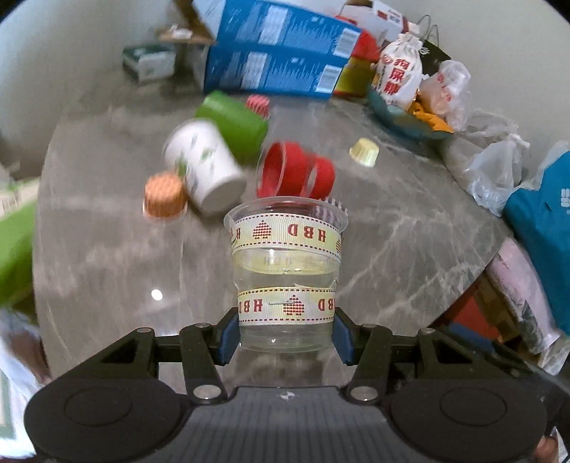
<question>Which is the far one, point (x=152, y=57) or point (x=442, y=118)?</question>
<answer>point (x=442, y=118)</answer>
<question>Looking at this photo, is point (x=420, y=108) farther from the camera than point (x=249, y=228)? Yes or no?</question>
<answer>yes</answer>
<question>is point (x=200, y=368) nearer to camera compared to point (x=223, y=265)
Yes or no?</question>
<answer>yes</answer>
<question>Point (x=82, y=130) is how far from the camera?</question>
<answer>29.3 cm</answer>
